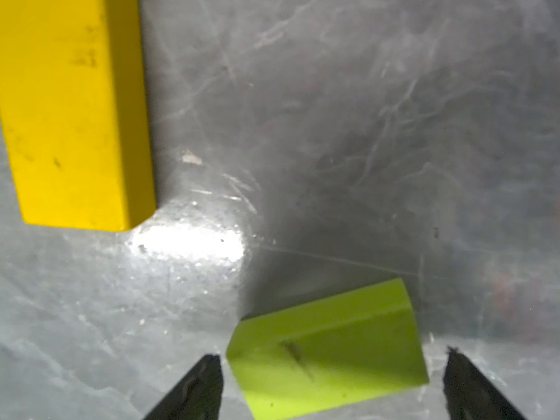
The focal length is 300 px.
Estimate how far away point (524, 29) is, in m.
0.08
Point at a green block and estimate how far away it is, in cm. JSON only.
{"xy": [330, 353], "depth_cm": 9.4}
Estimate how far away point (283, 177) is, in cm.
9.3
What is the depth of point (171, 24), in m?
0.08
